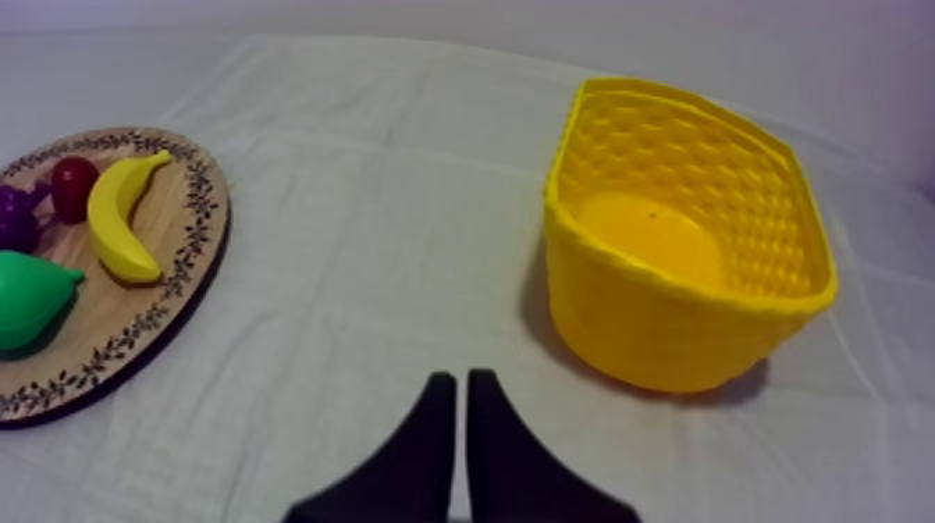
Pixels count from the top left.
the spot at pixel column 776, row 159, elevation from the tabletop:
90 mm
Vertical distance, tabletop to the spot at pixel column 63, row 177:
37 mm
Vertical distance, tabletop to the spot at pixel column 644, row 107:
86 mm
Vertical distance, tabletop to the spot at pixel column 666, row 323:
77 mm
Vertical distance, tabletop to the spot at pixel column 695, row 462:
0 mm
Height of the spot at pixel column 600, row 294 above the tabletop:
77 mm
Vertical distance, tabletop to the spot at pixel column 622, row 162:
33 mm
